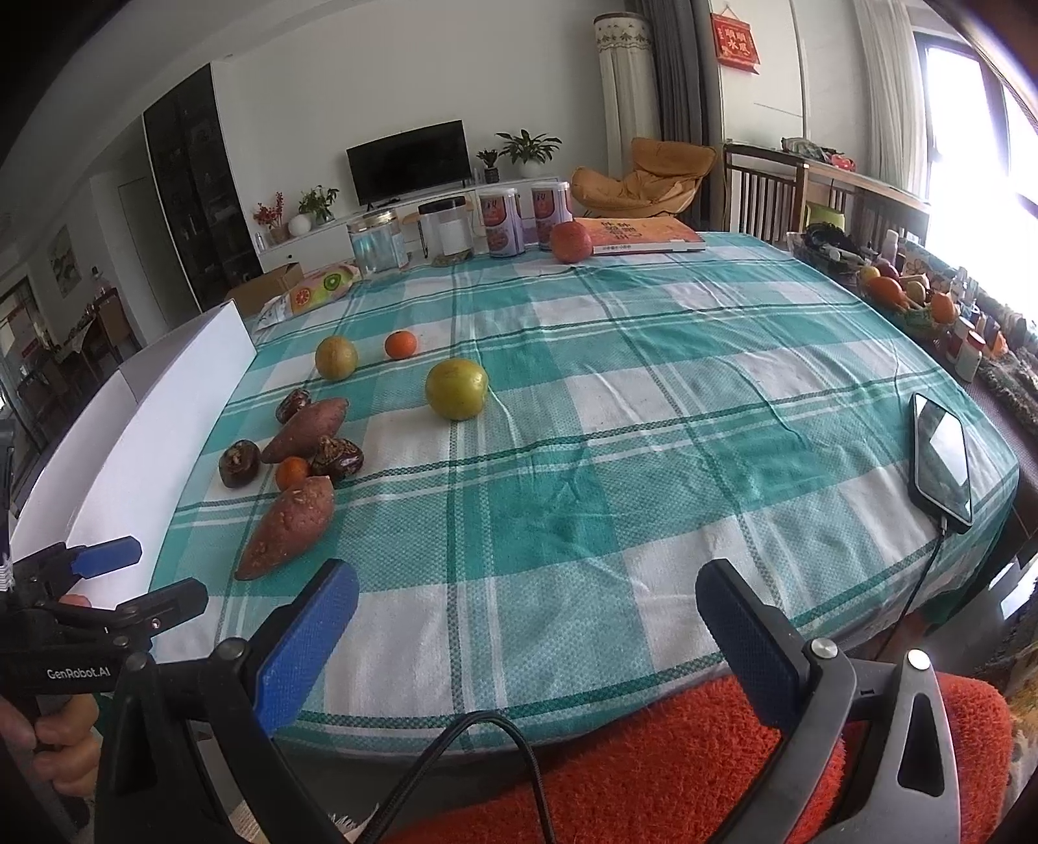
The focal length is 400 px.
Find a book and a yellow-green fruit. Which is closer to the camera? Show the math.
Book: pixel (654, 232), depth ≈ 59.4 cm
Yellow-green fruit: pixel (455, 385), depth ≈ 29.6 cm
Comparison: 29.6 < 59.4
Closer to the camera: yellow-green fruit
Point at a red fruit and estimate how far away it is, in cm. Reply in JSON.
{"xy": [571, 241], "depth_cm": 53.9}
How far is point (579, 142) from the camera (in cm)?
230.3
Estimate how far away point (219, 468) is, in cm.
29.2
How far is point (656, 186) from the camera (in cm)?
179.6
